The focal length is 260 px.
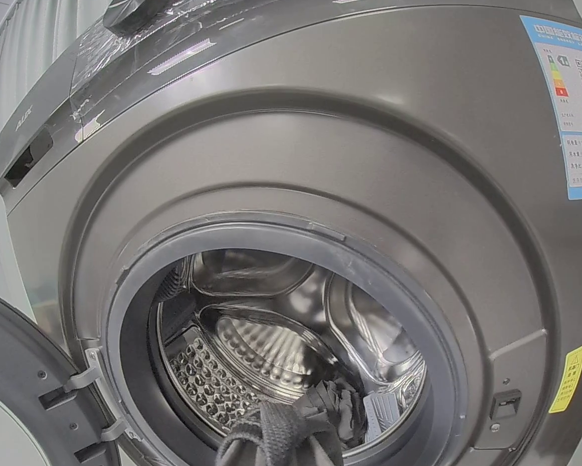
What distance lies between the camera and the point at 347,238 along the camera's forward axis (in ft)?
0.463

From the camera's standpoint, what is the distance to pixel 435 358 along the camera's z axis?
0.134 m

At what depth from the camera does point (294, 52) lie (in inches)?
5.12

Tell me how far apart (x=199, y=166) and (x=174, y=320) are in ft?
1.138

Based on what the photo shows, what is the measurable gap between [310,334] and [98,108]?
44.4 cm

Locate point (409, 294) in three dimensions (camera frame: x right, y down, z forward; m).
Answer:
(0.066, 0.032, 0.136)

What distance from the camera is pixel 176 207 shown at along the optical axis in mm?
172

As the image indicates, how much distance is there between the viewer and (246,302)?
0.483 meters

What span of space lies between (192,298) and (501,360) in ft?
1.633

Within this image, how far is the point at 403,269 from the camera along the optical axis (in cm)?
13.8

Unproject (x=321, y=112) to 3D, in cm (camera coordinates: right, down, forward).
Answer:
(1.7, -6.5, 13.7)

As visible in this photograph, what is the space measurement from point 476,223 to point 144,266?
217 millimetres

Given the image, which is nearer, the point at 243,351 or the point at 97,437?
the point at 97,437

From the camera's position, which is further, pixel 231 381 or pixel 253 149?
pixel 231 381

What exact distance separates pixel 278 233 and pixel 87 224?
0.177m

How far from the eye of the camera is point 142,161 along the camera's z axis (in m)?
0.171

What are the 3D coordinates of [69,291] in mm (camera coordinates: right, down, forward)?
(-229, 52, 209)

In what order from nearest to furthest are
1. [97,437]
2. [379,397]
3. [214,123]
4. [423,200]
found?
[423,200], [214,123], [97,437], [379,397]

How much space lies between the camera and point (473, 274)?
0.426ft

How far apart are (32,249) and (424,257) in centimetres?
36.7

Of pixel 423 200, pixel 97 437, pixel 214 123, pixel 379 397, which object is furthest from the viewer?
pixel 379 397

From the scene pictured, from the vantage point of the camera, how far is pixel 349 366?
1.471 feet

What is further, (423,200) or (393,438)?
(393,438)
